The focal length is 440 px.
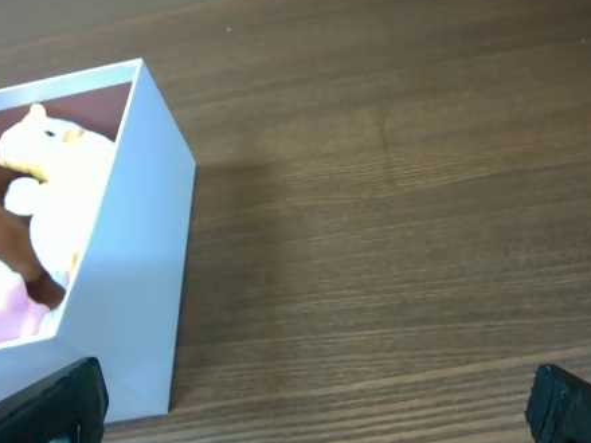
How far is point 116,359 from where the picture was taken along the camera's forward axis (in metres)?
0.195

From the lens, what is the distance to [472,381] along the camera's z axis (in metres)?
0.204

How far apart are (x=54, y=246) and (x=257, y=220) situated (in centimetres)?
11.9

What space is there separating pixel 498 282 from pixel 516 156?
10.2 centimetres

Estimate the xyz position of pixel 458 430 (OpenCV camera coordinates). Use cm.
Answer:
(7.4, 9.5, 19.2)

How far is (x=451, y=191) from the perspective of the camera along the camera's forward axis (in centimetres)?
28.0

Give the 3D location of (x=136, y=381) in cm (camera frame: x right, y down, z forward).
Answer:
(-7.4, 7.5, 20.8)

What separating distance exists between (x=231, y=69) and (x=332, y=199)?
0.212 m

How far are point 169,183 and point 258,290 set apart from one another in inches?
3.69

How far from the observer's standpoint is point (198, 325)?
25.7 cm

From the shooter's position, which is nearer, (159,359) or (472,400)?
(472,400)

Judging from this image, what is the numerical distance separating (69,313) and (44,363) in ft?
0.072

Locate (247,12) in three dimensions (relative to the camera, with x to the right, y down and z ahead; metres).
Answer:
(-0.054, -0.243, 0.509)

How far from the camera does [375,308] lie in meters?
0.239

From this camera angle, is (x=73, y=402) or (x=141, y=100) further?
(x=141, y=100)

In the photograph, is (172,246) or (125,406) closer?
(125,406)

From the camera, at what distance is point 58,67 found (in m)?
0.515

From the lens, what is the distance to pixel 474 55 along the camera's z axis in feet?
1.206

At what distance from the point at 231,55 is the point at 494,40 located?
25.5cm

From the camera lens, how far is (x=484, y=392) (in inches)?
7.85

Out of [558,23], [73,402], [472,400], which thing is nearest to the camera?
[73,402]

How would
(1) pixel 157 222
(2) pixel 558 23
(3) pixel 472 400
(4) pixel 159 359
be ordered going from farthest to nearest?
1. (2) pixel 558 23
2. (1) pixel 157 222
3. (4) pixel 159 359
4. (3) pixel 472 400

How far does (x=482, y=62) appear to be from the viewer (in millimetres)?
360
